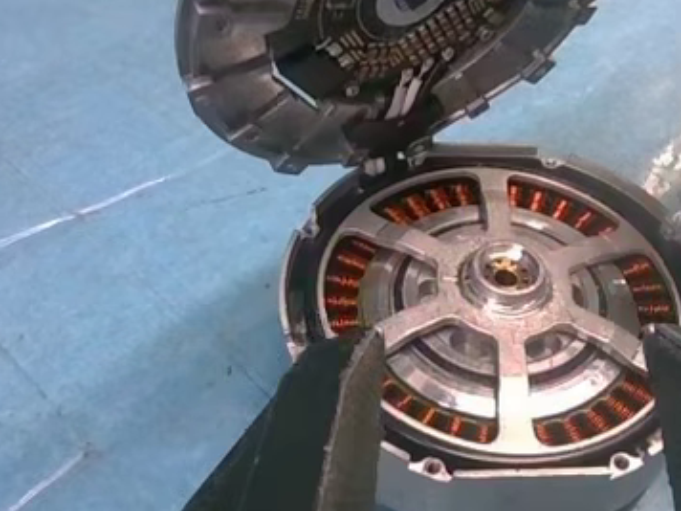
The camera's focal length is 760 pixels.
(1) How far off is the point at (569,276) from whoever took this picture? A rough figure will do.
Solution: 17 centimetres
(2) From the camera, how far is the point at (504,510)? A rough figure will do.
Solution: 13 centimetres
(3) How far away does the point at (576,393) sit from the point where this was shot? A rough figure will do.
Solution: 15 centimetres
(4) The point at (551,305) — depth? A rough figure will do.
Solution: 16 centimetres
